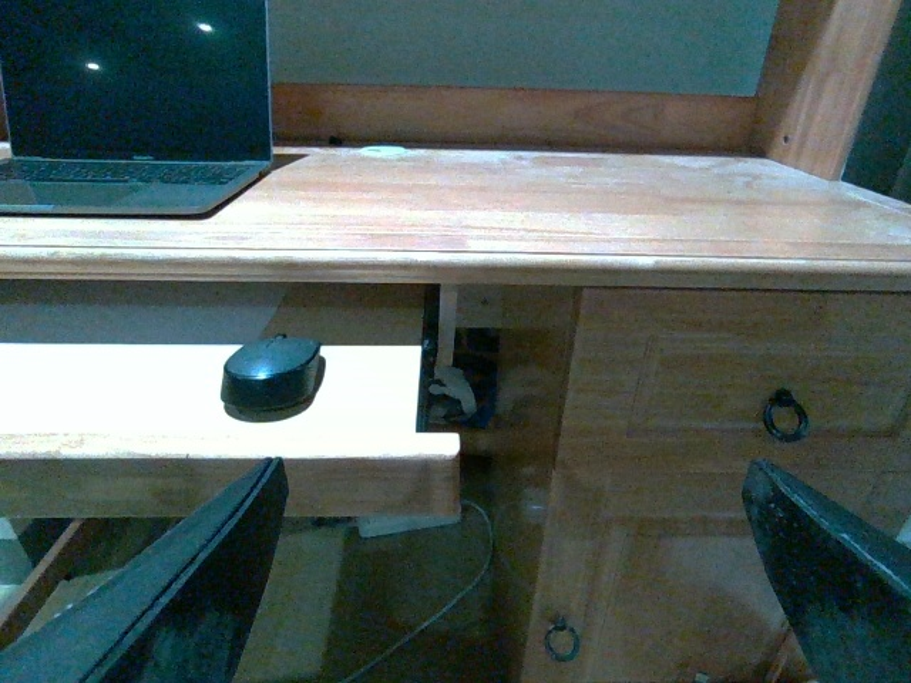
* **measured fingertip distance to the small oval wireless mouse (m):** 0.284
